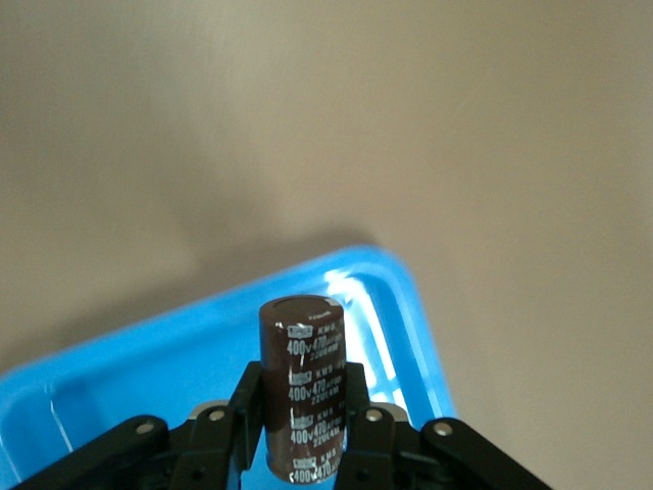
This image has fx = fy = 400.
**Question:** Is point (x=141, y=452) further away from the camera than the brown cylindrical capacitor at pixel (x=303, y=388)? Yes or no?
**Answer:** No.

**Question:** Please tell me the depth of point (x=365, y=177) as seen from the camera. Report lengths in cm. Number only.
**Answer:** 26.5

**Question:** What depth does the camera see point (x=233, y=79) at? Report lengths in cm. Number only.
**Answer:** 24.7

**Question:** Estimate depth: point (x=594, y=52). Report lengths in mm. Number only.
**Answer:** 283

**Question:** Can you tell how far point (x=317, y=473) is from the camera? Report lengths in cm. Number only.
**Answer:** 13.5

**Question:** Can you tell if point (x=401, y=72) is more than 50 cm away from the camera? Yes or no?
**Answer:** No.

